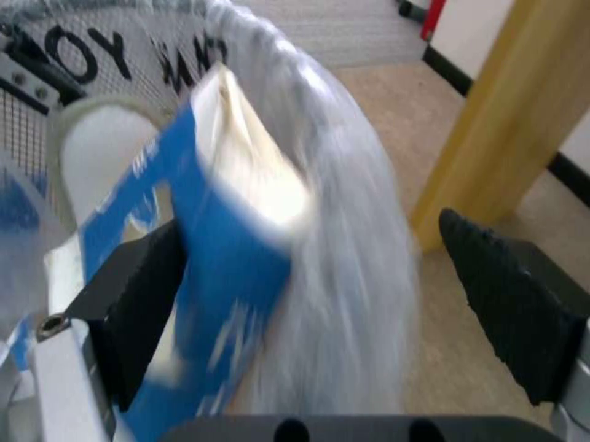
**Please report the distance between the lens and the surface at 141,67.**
Somewhere near 166 mm.

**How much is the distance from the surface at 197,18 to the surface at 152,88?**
About 49 mm.

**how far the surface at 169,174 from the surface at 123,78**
About 90 mm.

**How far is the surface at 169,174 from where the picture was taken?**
The camera is 112 mm from the surface at 169,174.

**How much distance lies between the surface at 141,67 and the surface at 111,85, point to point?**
They're about 21 mm apart.

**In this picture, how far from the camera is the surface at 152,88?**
I'd say 171 mm.

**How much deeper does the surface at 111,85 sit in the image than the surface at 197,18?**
It's 28 mm farther away.

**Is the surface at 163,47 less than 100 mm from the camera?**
No

